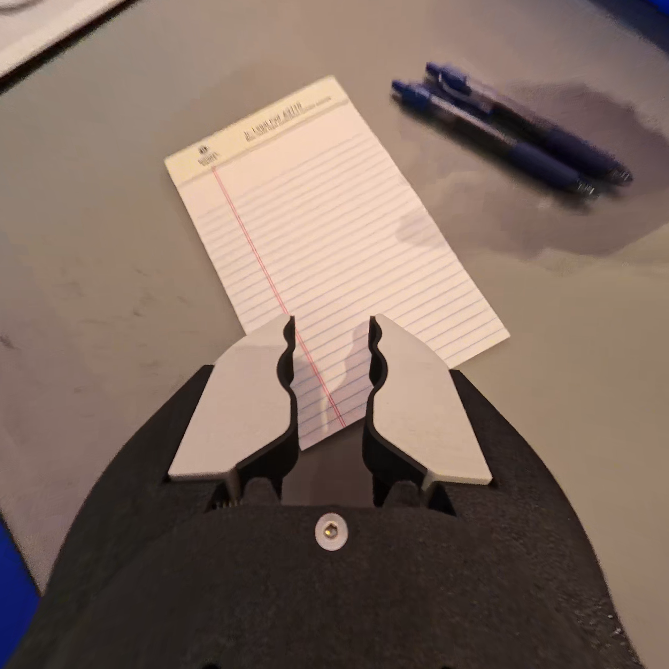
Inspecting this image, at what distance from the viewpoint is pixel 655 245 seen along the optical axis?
158 mm

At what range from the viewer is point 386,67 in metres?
0.192

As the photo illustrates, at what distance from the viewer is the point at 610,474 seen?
139 mm

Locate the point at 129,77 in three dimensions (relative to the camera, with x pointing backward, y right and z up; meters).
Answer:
(-0.204, -0.149, 0.187)

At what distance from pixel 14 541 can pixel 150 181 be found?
22.3 centimetres

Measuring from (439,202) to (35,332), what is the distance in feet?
0.856

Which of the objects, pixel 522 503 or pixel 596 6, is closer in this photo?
pixel 522 503

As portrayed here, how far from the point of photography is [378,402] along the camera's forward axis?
0.265ft

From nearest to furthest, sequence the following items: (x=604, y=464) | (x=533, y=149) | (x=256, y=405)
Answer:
(x=256, y=405), (x=604, y=464), (x=533, y=149)

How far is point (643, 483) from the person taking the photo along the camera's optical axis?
13.7 centimetres

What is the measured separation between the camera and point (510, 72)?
18.5cm

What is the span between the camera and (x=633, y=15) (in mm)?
187

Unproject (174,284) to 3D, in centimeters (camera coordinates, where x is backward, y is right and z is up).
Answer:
(-17.3, -9.9, 3.1)

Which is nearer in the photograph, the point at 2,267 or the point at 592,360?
the point at 592,360

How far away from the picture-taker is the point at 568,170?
0.158 m

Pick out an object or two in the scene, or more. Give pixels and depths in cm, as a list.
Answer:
- white lined notepad (325,235): 17.2 cm
- grey table (108,271): 17.7 cm

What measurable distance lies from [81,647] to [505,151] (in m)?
0.242

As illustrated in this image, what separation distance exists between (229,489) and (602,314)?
0.649 ft
